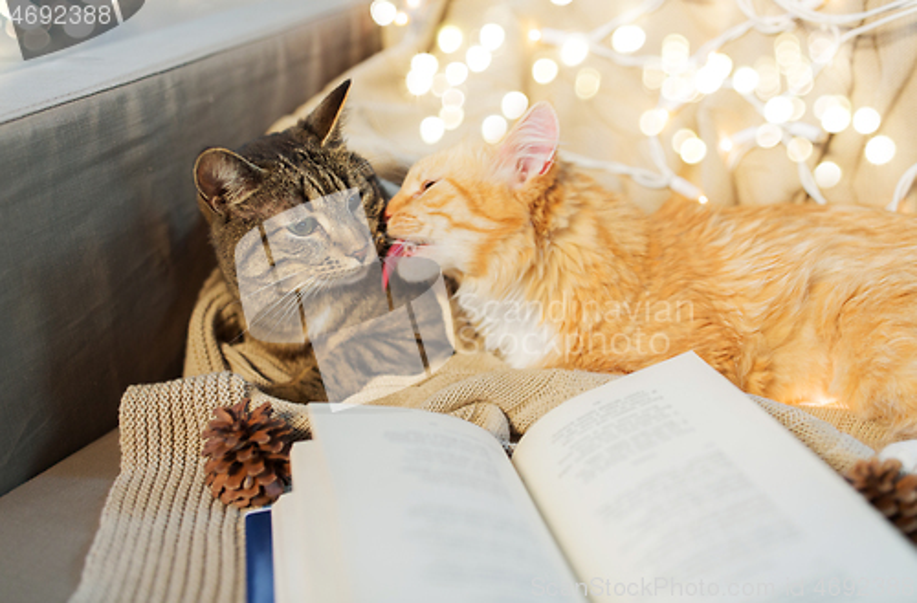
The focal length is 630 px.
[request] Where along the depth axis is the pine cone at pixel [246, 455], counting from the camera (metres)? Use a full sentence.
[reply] Relative to the camera, the pine cone at pixel [246, 455] sits at a depth of 0.322 meters.
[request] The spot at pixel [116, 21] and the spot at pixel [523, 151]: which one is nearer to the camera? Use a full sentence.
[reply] The nearer to the camera, of the spot at pixel [116, 21] and the spot at pixel [523, 151], is the spot at pixel [523, 151].
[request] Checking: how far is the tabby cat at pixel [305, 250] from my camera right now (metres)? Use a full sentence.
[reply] The range from the camera to the tabby cat at pixel [305, 250] is 0.399 meters.
